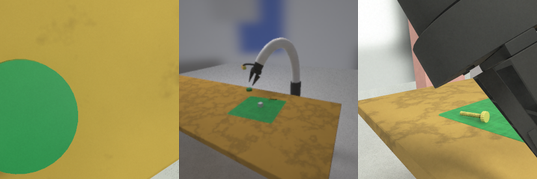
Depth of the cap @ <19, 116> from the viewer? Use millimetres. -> 153 millimeters.
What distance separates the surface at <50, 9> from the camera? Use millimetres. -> 170 millimeters.
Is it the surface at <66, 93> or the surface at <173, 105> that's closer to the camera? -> The surface at <66, 93>.
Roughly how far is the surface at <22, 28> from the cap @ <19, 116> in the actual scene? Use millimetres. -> 40 millimeters.
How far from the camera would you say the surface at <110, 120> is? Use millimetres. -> 180 millimeters.
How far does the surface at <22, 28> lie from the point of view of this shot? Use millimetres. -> 168 millimeters.
